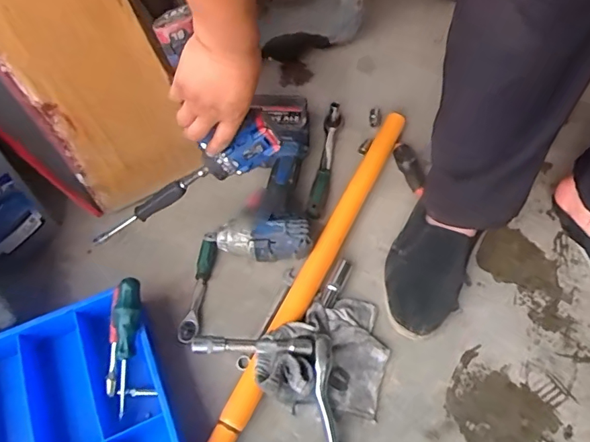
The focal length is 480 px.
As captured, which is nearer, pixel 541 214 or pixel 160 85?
pixel 160 85

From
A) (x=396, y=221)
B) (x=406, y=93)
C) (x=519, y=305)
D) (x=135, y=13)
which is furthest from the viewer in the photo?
(x=406, y=93)

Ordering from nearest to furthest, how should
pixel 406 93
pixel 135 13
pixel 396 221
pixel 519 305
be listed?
1. pixel 135 13
2. pixel 519 305
3. pixel 396 221
4. pixel 406 93

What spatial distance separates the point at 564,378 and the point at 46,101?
743 millimetres

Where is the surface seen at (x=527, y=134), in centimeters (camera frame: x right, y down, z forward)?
(25.7, -9.5, 52.6)

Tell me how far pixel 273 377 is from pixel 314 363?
0.177 ft

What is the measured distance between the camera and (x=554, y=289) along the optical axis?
0.666 meters

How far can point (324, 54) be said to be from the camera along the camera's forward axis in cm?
88.2

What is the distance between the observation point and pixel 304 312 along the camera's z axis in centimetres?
63.5

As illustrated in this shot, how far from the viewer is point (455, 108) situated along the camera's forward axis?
0.535 m

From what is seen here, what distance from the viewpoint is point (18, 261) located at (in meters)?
0.685

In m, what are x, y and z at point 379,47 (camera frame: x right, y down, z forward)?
(0.157, -0.322, 0.886)

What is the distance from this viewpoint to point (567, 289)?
2.190ft

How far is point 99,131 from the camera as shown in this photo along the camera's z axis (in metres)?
0.650

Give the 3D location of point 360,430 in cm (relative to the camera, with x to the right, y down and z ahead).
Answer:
(8.0, 25.5, 58.0)

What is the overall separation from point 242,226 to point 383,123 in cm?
31.2

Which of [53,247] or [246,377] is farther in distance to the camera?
[53,247]

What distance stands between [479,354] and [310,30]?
0.582m

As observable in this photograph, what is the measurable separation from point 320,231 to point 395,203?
0.128m

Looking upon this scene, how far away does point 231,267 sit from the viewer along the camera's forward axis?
2.269 ft

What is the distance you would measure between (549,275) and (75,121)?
68.3 cm

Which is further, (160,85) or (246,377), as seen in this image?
(160,85)

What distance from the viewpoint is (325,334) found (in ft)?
1.988
